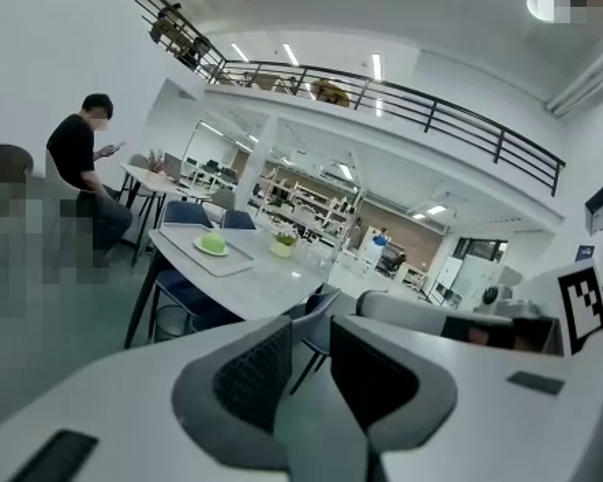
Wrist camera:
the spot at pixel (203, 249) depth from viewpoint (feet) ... 2.5
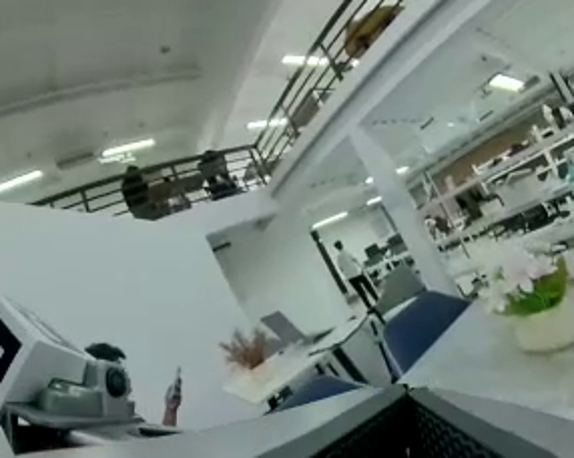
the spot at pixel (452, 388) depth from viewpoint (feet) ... 1.5
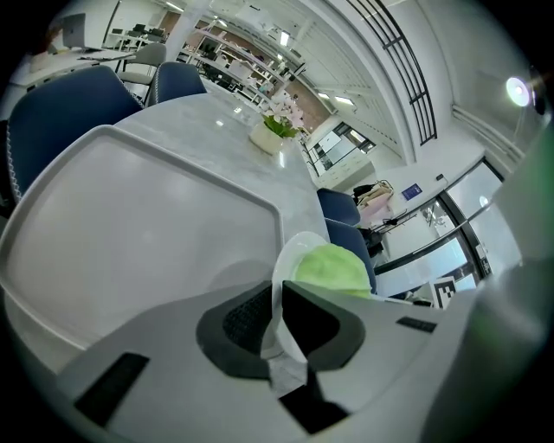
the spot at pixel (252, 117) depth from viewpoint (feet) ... 2.0
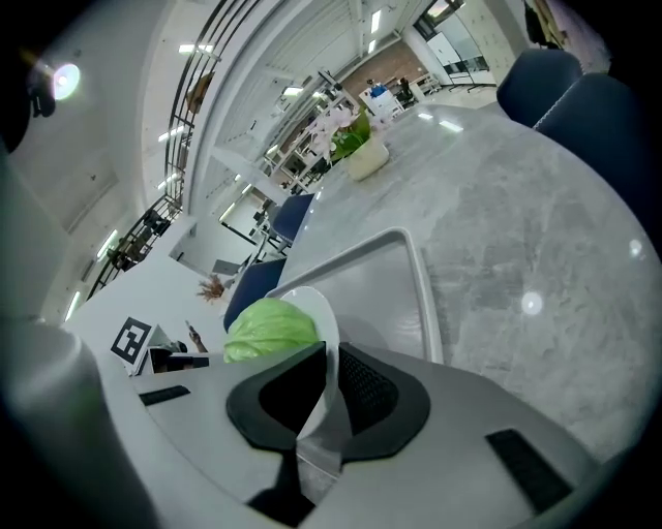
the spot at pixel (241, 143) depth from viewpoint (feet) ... 8.9
